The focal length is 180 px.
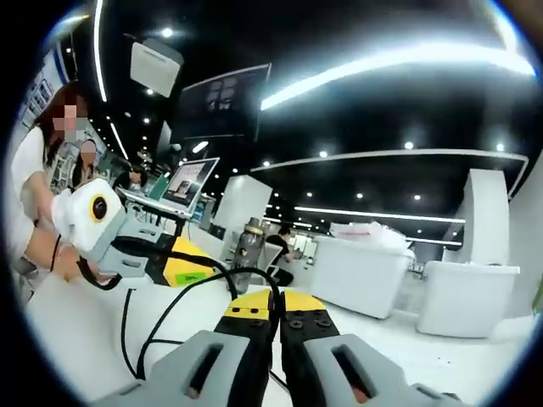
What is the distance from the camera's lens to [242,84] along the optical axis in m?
0.64

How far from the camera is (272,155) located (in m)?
4.21

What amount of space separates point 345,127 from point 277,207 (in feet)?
12.79

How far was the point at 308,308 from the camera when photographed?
84 millimetres

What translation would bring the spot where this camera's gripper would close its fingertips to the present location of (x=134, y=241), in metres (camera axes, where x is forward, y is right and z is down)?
(0.017, -0.172, -0.015)

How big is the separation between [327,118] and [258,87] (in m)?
2.38

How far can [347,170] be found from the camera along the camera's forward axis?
12.462ft

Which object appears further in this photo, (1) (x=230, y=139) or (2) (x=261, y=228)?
(1) (x=230, y=139)

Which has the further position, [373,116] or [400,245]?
[373,116]

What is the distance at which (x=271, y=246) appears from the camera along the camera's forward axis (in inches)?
64.63

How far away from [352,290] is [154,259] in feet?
2.19

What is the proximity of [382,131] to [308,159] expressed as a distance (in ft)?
5.50

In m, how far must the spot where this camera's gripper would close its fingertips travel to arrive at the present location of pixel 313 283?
0.69

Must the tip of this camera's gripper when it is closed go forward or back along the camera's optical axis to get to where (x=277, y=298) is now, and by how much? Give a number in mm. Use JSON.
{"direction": "back", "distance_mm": 27}

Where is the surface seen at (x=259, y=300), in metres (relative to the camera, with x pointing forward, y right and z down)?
(0.088, -0.012, 0.053)

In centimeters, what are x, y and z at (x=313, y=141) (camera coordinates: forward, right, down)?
(328.4, 62.5, -121.9)

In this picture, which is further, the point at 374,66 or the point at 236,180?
the point at 236,180

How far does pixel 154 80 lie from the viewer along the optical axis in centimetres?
176.6

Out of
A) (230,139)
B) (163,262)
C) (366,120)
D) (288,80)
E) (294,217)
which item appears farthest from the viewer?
(294,217)

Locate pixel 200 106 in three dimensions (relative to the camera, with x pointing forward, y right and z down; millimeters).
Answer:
(745, -408, -496)

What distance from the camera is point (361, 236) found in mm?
665

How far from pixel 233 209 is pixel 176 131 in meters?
4.02

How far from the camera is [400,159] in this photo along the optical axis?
278.0 centimetres

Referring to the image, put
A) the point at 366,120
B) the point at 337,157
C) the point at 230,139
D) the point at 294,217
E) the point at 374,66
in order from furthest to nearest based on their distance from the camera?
the point at 294,217 > the point at 337,157 > the point at 366,120 > the point at 374,66 > the point at 230,139

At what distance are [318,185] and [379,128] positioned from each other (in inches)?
104.43

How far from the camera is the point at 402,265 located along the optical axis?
507 millimetres

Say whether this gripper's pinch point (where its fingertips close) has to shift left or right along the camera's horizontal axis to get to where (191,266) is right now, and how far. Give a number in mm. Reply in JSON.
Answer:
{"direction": "left", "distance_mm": 96}
